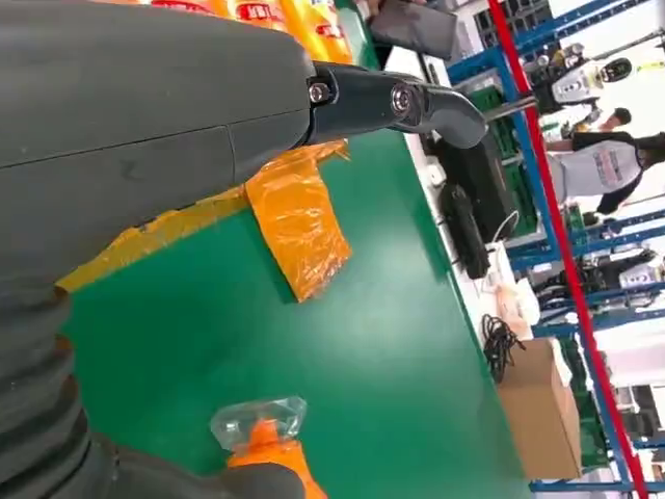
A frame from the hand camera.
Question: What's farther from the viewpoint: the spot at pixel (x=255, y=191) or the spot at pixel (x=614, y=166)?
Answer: The spot at pixel (x=614, y=166).

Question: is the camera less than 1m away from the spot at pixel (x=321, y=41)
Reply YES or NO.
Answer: YES.

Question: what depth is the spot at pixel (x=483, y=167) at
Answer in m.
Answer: 0.831m.

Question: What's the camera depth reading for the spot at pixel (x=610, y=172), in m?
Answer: 1.955m.

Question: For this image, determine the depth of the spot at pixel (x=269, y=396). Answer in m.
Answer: 0.356m.

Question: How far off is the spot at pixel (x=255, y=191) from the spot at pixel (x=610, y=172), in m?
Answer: 2.099m.

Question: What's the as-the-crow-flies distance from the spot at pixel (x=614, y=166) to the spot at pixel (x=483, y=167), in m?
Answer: 1.523m.

